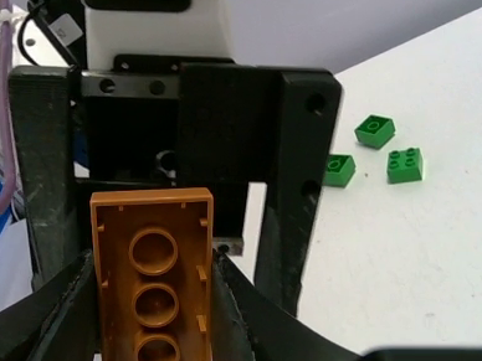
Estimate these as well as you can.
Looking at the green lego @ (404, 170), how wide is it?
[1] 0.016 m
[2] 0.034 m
2
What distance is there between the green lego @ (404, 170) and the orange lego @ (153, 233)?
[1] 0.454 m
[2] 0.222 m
1
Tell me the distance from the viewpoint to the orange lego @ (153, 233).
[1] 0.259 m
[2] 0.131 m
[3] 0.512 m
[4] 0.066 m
2
